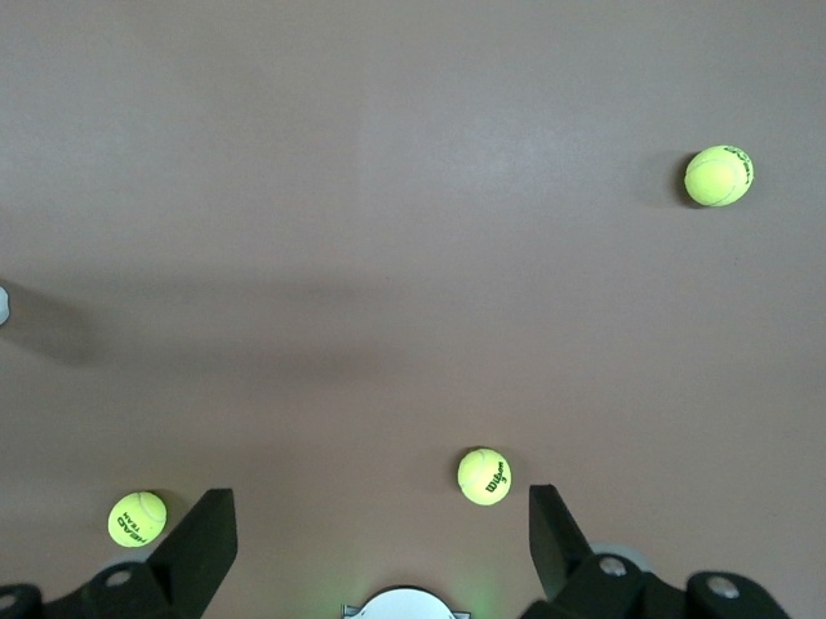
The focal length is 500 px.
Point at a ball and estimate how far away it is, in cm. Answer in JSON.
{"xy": [720, 173], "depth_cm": 54.3}
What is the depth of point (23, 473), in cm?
68.4
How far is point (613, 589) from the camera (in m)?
0.097
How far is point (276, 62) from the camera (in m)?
0.570
